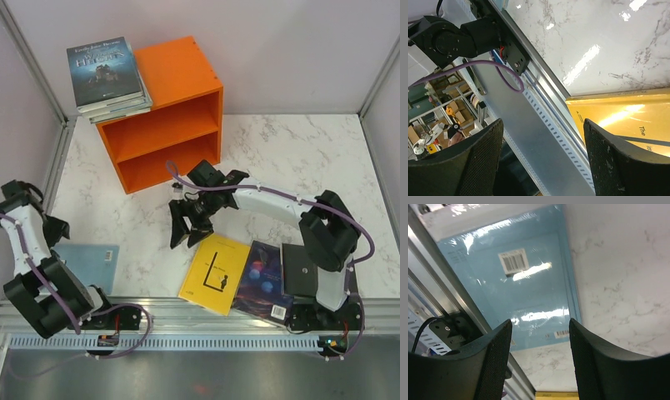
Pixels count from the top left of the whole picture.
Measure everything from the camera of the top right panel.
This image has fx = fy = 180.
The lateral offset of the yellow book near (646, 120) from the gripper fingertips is 11.1 centimeters right.
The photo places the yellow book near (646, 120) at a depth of 19.1 centimeters.
